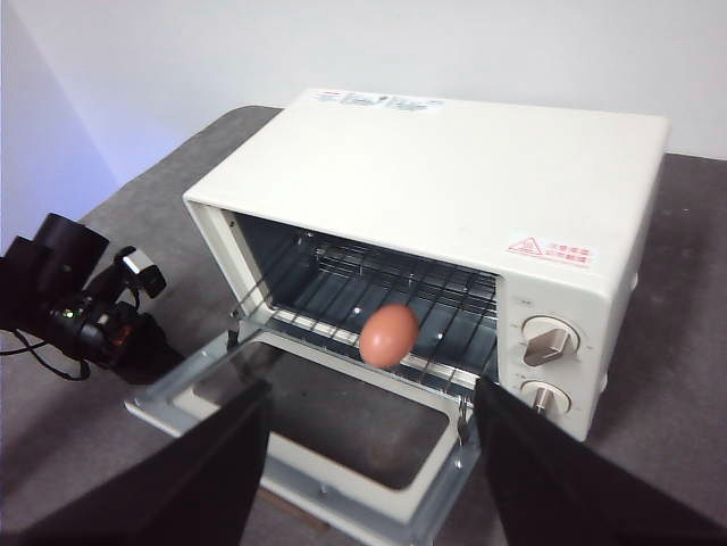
- Depth of the egg from the viewer?
- 41.5 centimeters
- is the egg thinner than 8 centimeters across
Return a boolean.
- True
